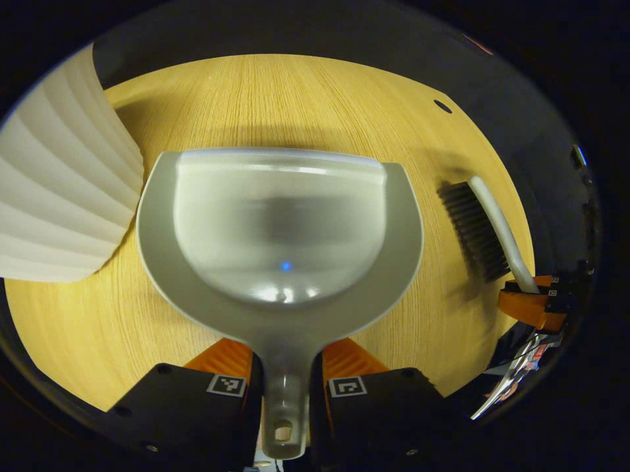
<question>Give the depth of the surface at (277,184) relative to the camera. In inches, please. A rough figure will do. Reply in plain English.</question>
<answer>The surface at (277,184) is at a depth of 6 inches.</answer>
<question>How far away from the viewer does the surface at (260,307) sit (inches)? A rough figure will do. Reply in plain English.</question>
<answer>The picture puts the surface at (260,307) at a depth of 5 inches.</answer>
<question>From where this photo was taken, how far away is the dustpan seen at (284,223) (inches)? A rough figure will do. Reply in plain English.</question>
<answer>As far as I can tell, the dustpan seen at (284,223) is 6 inches from the camera.</answer>
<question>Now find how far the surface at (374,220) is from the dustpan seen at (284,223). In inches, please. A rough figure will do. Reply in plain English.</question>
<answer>Going straight from the dustpan seen at (284,223) to the surface at (374,220) covers 3 inches.</answer>
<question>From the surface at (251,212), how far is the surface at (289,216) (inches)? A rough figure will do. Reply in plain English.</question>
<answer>A string stretched from the surface at (251,212) to the surface at (289,216) would measure 1 inch.</answer>
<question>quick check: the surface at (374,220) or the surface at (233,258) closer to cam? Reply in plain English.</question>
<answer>The surface at (374,220) and the surface at (233,258) differ in depth, and the closer of them is the surface at (233,258).</answer>
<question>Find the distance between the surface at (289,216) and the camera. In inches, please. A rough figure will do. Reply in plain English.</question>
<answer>As far as I can tell, the surface at (289,216) is 6 inches from the camera.</answer>
